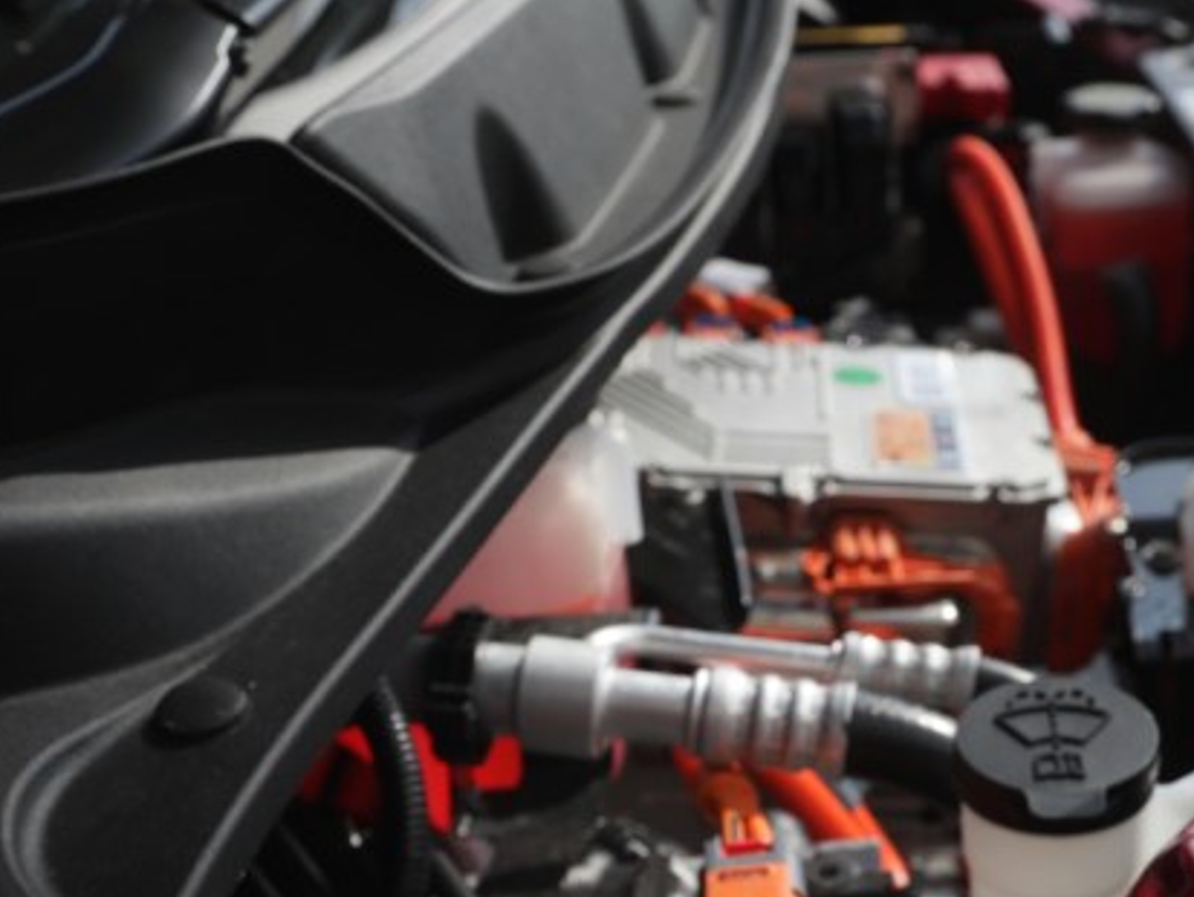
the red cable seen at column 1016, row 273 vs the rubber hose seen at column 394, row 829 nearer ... The rubber hose
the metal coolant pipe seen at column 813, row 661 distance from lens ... 1.35 m
